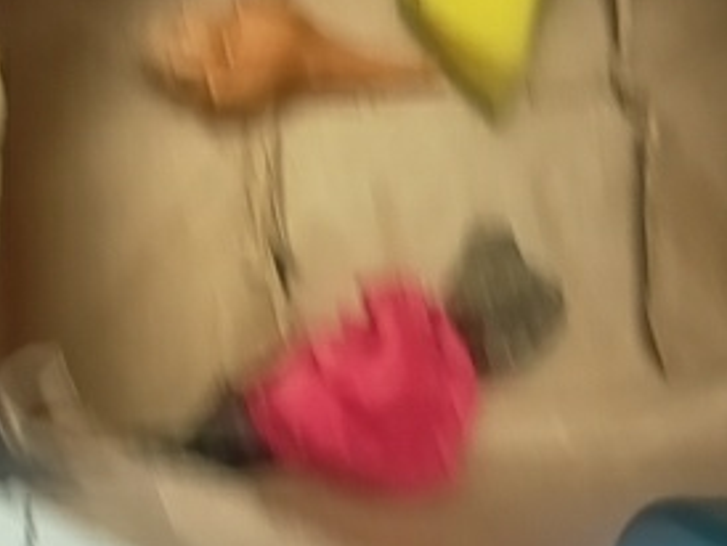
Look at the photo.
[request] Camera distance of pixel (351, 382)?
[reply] Approximately 203mm
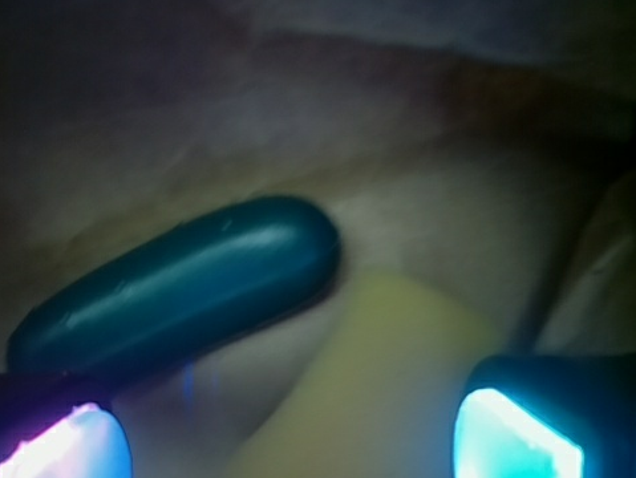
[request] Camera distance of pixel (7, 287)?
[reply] Approximately 93mm
